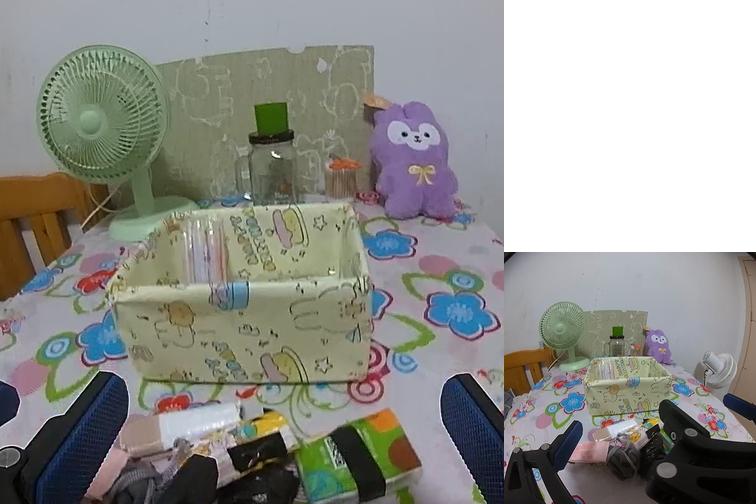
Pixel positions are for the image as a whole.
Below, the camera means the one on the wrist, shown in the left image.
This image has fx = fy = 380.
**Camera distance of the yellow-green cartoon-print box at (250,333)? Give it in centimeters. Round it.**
26 centimeters.

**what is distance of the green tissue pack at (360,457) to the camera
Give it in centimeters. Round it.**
19 centimeters.

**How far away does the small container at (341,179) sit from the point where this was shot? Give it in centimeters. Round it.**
61 centimeters.

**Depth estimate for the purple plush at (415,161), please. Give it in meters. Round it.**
0.54 meters.

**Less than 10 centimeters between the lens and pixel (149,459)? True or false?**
False.

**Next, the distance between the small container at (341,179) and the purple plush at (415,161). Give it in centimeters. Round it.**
13 centimeters.

